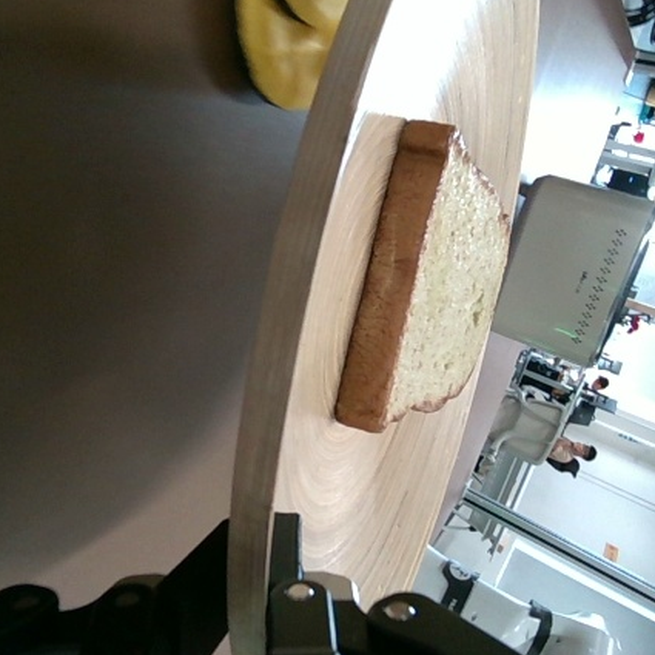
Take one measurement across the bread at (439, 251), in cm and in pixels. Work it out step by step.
Physical size ≈ 9.3 cm
Edges: (399, 420), (464, 146)
Size in the image = √((464 - 399)² + (420 - 146)²) = 282 px
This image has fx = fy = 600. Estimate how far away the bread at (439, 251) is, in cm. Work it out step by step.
Distance = focal length · physical size / size in the image = 600 · 9.3 / 282 = 19.8 cm
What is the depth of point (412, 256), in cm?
17.9
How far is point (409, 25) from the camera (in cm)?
17.0
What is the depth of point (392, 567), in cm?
29.9
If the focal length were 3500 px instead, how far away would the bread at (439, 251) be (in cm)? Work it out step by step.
Distance = focal length · physical size / size in the image = 3500 · 9.3 / 282 = 115.4 cm
